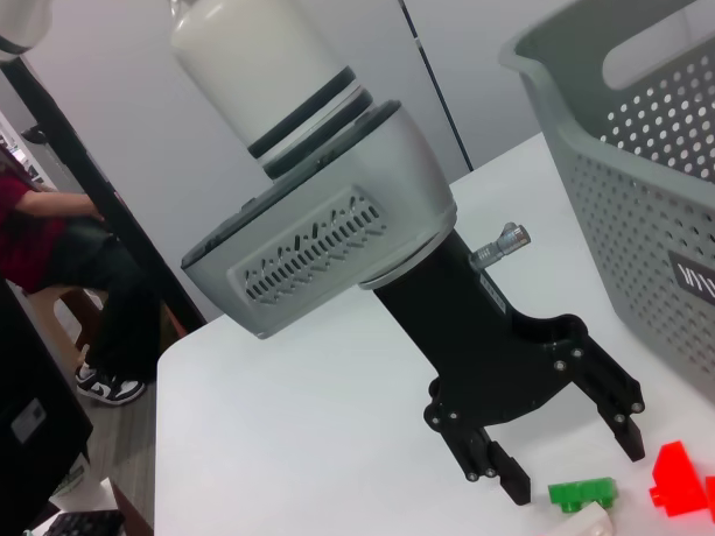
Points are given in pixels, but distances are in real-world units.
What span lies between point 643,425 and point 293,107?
267 millimetres

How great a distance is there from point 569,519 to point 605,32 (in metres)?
0.281

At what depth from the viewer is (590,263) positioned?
53.7cm

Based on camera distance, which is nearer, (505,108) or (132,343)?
(505,108)

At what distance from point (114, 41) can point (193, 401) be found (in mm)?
393

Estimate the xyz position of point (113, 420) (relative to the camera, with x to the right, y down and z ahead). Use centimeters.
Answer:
(-78.9, 49.3, 230.2)

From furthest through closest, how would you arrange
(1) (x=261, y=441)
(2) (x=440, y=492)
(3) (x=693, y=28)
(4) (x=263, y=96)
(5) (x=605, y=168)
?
(3) (x=693, y=28), (1) (x=261, y=441), (2) (x=440, y=492), (5) (x=605, y=168), (4) (x=263, y=96)

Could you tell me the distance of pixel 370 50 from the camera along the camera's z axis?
830 mm

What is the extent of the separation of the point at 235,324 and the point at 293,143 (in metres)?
0.488

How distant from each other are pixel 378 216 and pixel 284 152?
0.045 metres

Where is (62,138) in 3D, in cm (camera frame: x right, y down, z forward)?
(-42.8, -18.9, 103.8)

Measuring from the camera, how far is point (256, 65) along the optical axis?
0.258 meters

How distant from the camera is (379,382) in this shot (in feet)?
1.763

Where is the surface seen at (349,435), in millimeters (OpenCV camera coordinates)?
(-6, 119, 503)

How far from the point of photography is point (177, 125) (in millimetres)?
803

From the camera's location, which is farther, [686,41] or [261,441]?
[686,41]

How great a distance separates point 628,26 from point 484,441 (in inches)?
10.43

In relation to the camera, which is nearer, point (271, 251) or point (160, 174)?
point (271, 251)

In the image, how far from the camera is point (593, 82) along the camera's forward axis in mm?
437

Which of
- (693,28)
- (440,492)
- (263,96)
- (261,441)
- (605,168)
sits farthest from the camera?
(693,28)

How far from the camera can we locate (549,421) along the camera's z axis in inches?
16.80

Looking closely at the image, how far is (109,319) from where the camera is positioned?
2.244 metres

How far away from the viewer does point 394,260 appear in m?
0.275
